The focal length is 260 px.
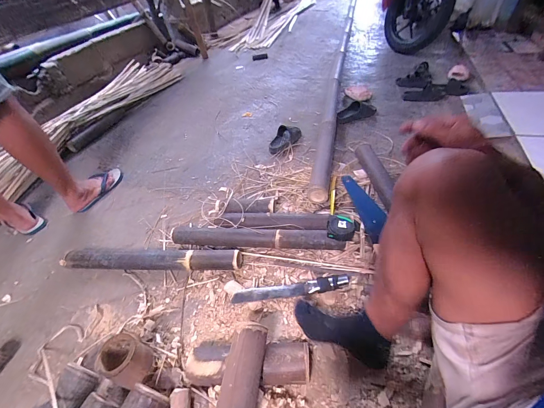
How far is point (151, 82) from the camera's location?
1.705 metres

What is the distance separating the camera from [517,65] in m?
1.385

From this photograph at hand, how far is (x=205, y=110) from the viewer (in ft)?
5.276

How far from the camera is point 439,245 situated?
357 millimetres

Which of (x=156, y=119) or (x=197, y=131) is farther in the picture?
(x=156, y=119)

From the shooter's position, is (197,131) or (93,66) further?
(93,66)

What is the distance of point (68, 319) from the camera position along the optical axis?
75.7cm

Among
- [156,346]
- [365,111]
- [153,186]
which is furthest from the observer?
[365,111]

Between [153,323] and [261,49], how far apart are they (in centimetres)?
208.7

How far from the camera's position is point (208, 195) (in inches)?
42.41

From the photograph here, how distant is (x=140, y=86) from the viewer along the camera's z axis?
1.660m

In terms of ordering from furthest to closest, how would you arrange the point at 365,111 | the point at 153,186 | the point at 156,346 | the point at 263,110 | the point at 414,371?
the point at 263,110
the point at 365,111
the point at 153,186
the point at 156,346
the point at 414,371

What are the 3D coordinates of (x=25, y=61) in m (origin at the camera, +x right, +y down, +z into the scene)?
(-1.385, -0.803, 1.446)

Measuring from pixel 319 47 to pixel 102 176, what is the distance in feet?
6.311

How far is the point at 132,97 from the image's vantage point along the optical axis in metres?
1.647

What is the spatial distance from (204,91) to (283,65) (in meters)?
0.601

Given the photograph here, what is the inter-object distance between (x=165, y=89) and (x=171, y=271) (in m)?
1.475

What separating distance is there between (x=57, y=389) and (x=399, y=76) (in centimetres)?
198.1

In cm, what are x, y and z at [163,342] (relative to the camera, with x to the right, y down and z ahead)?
(-28.2, 36.1, 67.2)

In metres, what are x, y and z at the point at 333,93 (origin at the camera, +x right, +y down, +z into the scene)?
(0.362, -0.652, 1.524)

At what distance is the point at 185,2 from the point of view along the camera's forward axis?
6.201ft

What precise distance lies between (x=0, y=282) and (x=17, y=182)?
2.005 feet

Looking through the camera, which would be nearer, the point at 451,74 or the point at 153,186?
the point at 153,186
